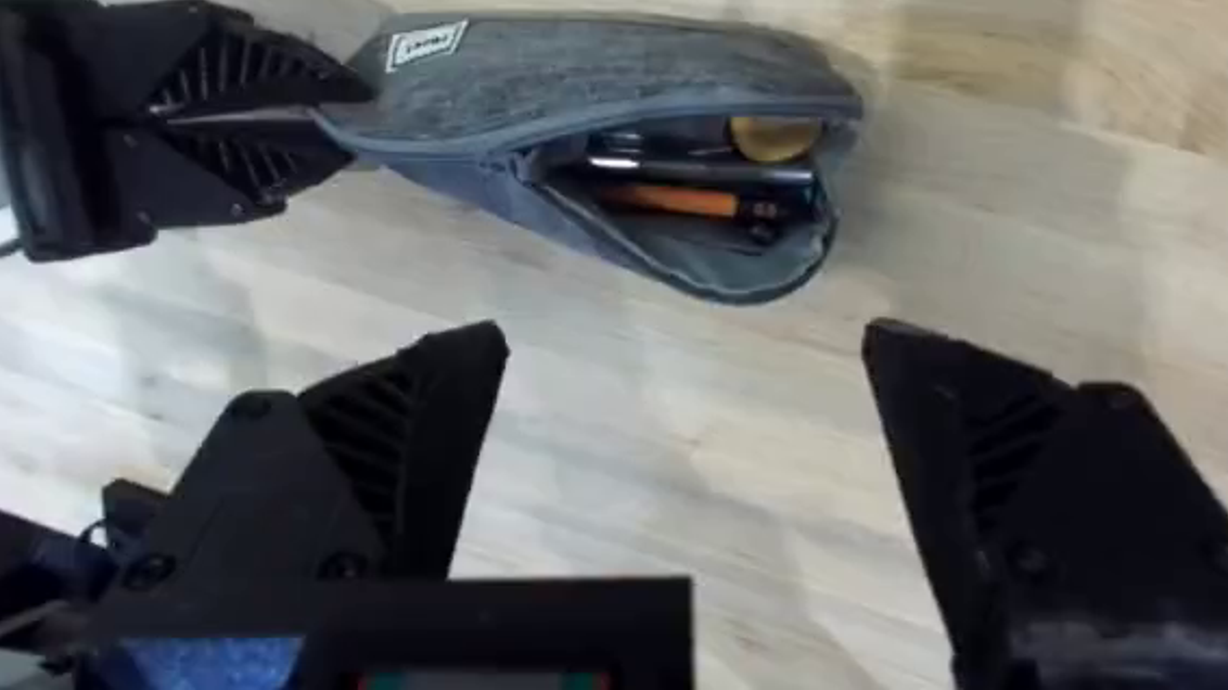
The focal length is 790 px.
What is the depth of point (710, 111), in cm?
27.0
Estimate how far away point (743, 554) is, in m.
0.453
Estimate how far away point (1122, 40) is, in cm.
31.8
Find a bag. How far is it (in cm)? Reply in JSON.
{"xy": [508, 90], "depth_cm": 29.6}
